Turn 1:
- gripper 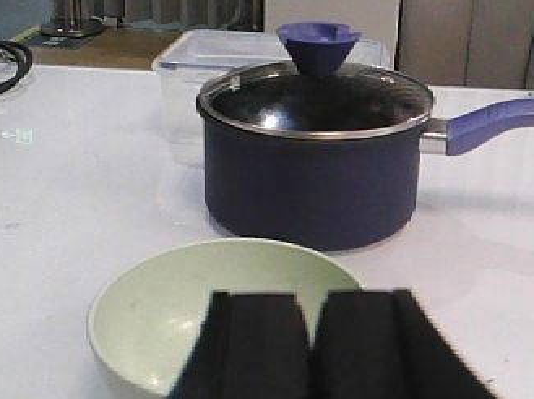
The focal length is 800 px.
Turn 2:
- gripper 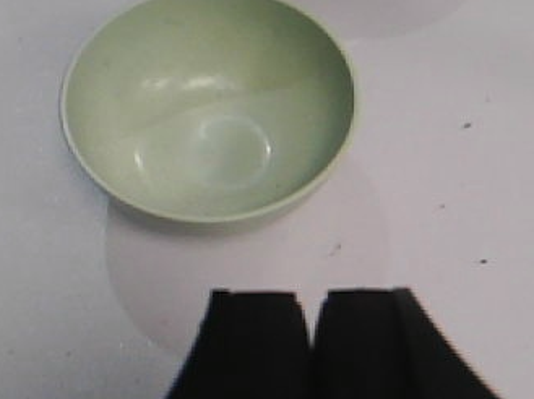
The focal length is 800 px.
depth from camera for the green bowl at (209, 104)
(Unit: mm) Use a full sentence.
The z-distance from the camera to the green bowl at (209, 104) is 431 mm.
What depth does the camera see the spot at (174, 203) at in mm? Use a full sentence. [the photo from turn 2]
Judging by eye, the spot at (174, 203) is 400 mm from the camera.
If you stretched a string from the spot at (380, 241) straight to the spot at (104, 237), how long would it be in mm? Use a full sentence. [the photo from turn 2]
From the spot at (380, 241) to the spot at (104, 237) it is 134 mm.
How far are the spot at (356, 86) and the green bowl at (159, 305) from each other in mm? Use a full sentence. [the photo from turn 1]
As the crow flies, the spot at (356, 86) to the green bowl at (159, 305) is 225 mm.
